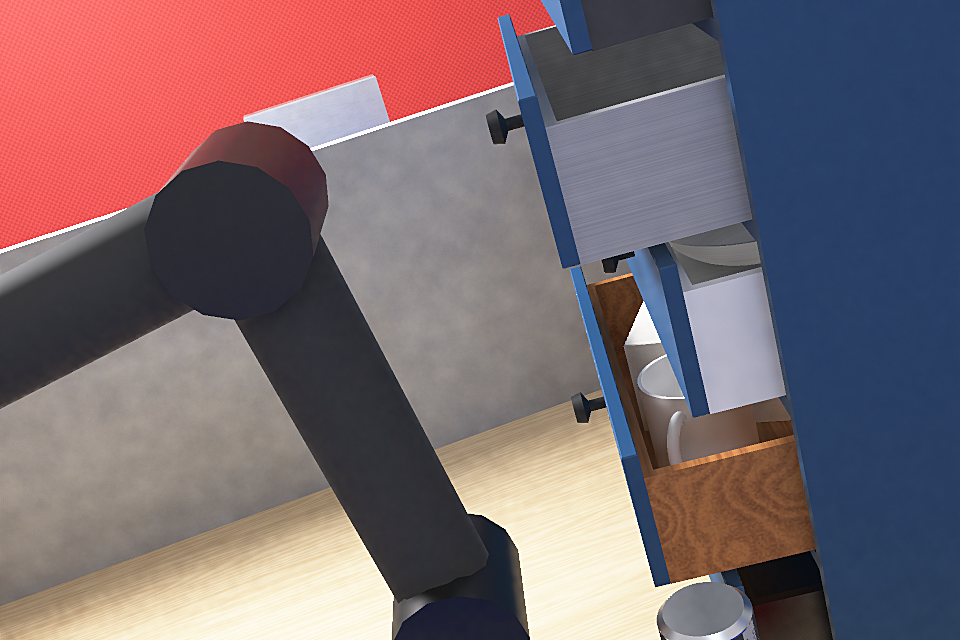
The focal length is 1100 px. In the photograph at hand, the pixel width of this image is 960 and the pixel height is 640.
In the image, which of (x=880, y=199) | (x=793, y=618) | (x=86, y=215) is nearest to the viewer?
(x=880, y=199)

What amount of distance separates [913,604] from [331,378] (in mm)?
456

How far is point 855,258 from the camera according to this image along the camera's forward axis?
688 millimetres

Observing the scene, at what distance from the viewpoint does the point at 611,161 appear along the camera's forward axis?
0.684 m

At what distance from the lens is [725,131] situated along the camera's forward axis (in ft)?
2.224

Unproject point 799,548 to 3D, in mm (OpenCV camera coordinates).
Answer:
(232, 166, 797)

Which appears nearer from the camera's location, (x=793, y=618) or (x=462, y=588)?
(x=462, y=588)

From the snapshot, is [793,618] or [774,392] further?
[793,618]

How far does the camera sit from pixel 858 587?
78.4 cm

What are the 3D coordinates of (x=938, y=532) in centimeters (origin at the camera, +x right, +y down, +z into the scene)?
(32.1, 14.9, 76.7)

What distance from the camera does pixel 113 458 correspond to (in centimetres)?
131.4

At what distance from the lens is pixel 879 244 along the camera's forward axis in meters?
0.684

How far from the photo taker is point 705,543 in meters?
0.794

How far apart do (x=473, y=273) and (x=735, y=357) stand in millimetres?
629

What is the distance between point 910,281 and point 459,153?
0.680 meters

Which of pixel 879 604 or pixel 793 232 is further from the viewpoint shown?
pixel 879 604

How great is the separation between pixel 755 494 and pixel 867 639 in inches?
5.60

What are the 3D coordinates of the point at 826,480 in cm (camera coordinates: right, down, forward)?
(23.7, 11.0, 74.9)

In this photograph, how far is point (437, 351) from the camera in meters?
1.358

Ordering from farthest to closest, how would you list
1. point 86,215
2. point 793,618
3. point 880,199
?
point 86,215 > point 793,618 > point 880,199

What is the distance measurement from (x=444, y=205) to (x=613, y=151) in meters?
0.631

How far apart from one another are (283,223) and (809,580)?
60.3 cm

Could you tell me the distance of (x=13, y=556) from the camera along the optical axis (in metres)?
1.328
